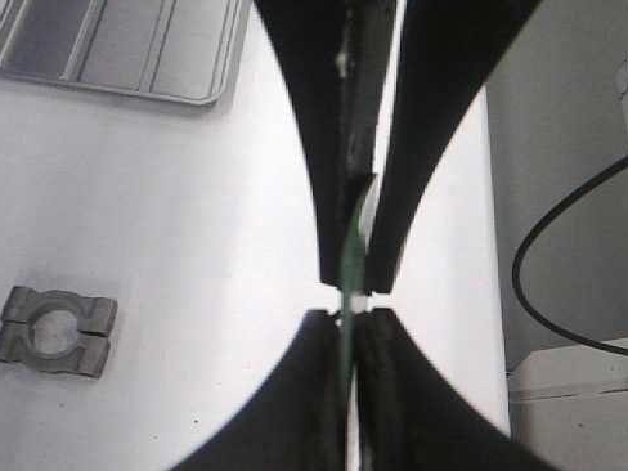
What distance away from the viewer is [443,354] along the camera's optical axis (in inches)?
13.89

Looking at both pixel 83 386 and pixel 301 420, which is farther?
pixel 83 386

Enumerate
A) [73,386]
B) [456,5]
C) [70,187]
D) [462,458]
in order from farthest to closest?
[70,187] > [73,386] > [456,5] > [462,458]

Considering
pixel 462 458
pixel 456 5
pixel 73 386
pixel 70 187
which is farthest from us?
pixel 70 187

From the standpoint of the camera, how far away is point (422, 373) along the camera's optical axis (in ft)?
0.312

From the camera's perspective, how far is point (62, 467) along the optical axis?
1.015 ft

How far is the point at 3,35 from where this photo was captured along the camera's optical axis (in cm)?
40.3

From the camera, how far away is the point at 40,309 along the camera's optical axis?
33.0 cm

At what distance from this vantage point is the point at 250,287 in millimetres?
357

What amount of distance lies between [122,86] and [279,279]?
0.524ft

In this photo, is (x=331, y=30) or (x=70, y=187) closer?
(x=331, y=30)

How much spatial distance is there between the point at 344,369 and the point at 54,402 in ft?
0.850

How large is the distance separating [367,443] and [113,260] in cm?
28.3

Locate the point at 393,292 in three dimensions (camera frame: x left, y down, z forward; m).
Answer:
(-0.046, 0.033, 0.365)

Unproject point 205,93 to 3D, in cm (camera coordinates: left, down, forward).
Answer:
(7.0, -9.1, 40.5)

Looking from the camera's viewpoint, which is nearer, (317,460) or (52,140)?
(317,460)

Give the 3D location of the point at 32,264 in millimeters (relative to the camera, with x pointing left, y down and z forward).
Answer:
(150, 15, 349)

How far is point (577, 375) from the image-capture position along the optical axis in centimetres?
73.4

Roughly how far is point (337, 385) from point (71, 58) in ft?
1.210

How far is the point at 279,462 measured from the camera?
70 mm

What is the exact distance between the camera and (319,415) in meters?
0.083

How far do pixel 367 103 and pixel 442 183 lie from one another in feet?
0.933

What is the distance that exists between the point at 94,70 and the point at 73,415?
0.209m
